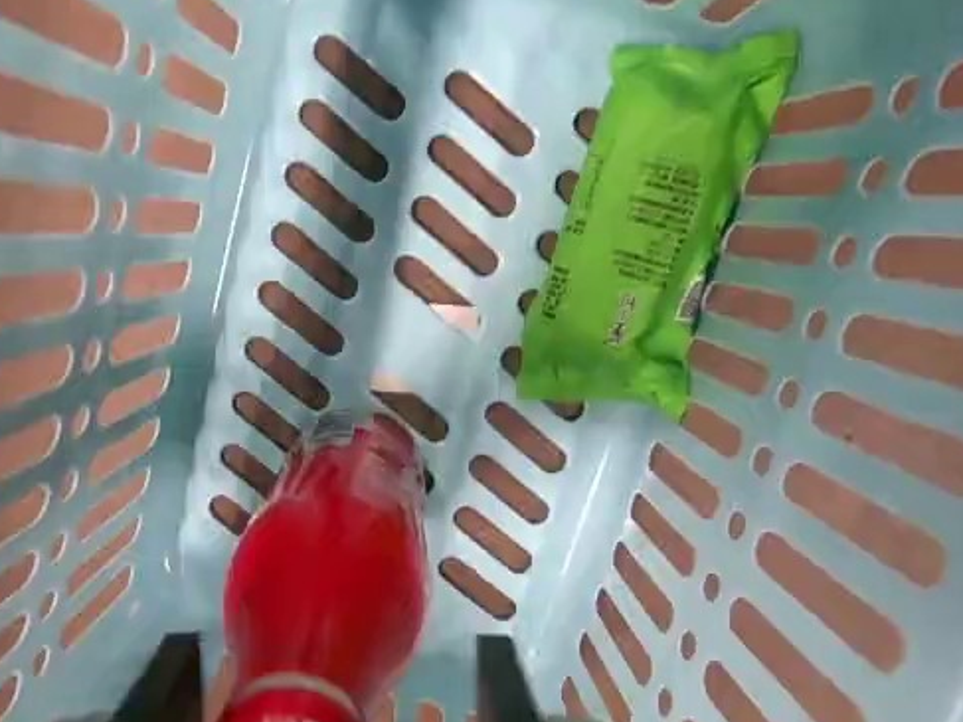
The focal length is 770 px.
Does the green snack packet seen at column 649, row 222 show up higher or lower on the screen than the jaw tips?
The green snack packet seen at column 649, row 222 is higher in the picture.
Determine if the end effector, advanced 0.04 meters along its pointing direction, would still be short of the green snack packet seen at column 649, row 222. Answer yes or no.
yes
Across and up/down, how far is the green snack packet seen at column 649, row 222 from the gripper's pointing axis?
Move the gripper 8.8 centimeters to the right and 9.7 centimeters up.
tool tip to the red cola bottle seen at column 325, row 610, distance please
1.2 centimeters.
